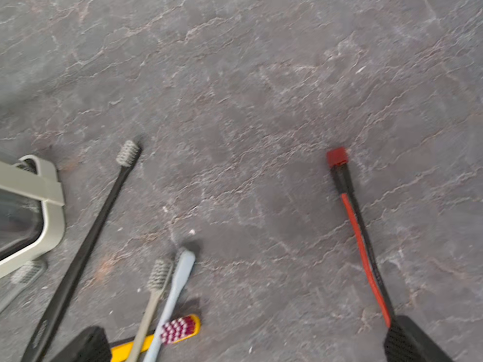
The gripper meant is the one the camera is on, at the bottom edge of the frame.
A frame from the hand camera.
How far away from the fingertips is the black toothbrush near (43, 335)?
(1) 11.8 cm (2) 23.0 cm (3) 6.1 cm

2

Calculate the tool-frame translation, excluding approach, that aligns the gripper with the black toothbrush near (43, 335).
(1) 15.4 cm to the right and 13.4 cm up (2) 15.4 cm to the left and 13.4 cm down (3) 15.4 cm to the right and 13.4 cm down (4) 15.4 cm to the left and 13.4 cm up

2

